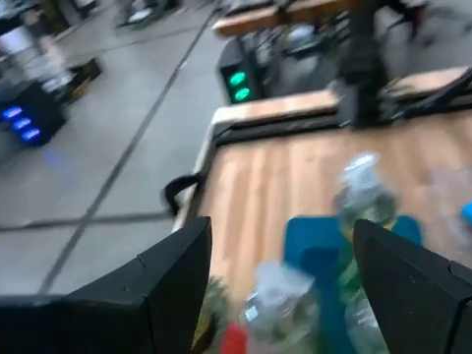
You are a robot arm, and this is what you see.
The side of the gripper that the bottles seen at column 361, row 197 is on is the right.
Measured along the approach axis, the fingertips are short of the bottles seen at column 361, row 197 by 17 cm.
